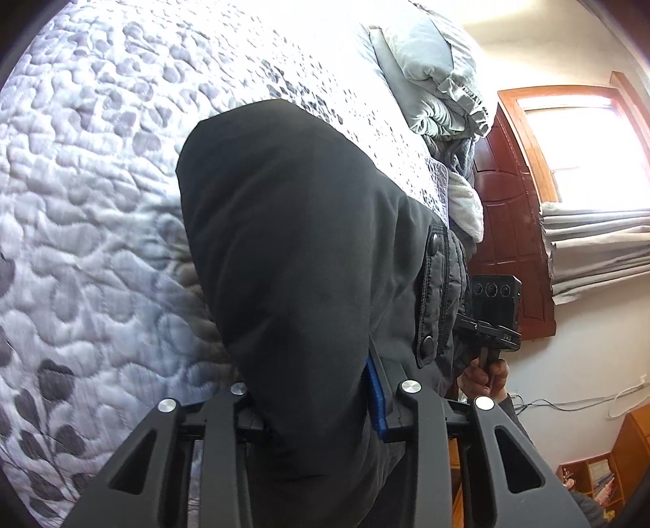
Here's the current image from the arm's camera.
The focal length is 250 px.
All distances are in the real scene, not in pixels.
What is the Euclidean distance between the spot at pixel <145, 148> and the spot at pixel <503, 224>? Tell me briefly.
I'd say 154.3 cm.

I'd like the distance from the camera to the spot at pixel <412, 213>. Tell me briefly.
The depth is 15.0 cm.

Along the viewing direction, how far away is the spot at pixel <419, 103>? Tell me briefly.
About 72.2 cm.

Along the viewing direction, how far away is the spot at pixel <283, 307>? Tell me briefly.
It's about 8.8 cm away.

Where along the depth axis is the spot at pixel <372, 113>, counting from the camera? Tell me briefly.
About 51.6 cm.

